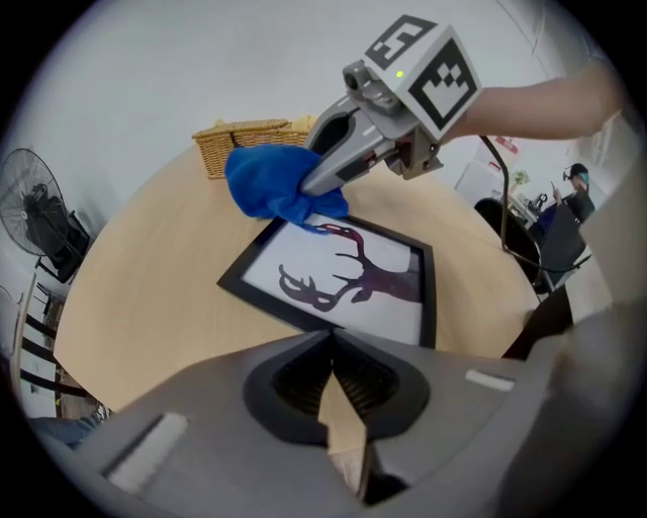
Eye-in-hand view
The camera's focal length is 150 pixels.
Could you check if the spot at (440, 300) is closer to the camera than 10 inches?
Yes
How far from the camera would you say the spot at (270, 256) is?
The camera is 6.0 inches from the spot at (270, 256).
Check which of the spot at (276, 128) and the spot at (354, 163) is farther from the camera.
The spot at (276, 128), by depth.
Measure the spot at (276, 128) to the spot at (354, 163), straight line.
Just about 7.6 inches.
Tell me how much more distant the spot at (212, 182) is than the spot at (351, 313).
5.2 inches.
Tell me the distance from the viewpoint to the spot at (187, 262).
5.7 inches from the camera.
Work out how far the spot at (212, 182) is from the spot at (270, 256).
Somewhere around 10.2 inches.
